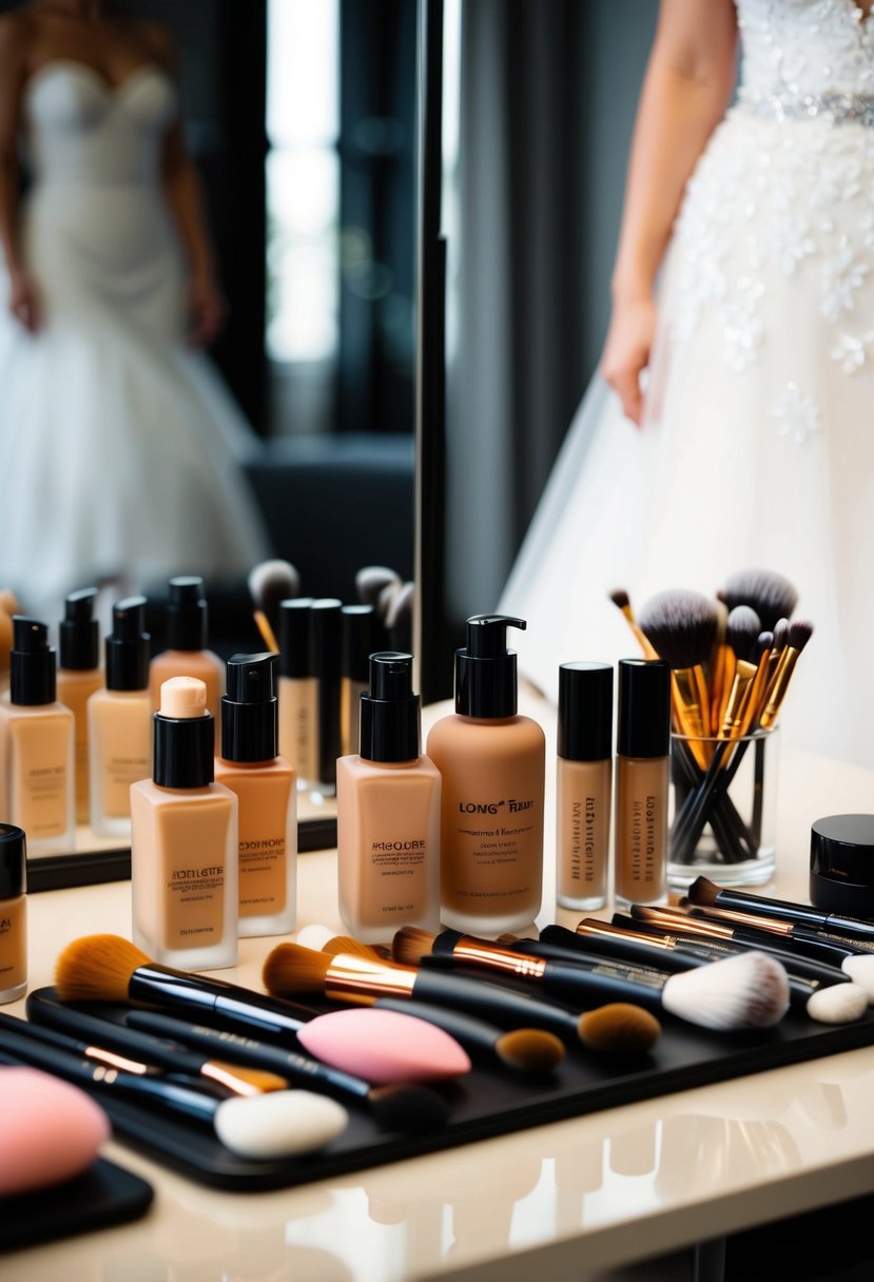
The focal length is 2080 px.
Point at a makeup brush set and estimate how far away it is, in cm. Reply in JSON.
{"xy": [721, 702], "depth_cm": 103.1}
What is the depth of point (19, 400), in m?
1.316
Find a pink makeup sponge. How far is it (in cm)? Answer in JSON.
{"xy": [384, 1046], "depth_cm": 77.5}
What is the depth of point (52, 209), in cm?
131.3
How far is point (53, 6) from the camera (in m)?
1.240
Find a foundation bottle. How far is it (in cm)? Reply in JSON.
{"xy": [489, 791], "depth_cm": 93.1}
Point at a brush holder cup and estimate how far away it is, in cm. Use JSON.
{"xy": [723, 809], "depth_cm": 103.3}
